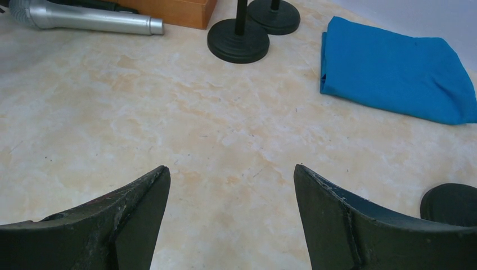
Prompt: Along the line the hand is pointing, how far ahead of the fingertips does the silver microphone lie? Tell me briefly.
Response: Something like 32.0 centimeters.

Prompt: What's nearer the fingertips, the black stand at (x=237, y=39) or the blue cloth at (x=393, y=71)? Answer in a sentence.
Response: The black stand, it's closer.

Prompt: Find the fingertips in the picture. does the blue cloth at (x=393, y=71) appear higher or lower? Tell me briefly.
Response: The blue cloth at (x=393, y=71) is higher in the picture.

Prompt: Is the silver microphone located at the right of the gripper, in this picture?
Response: No

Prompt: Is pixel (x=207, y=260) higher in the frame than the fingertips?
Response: No.

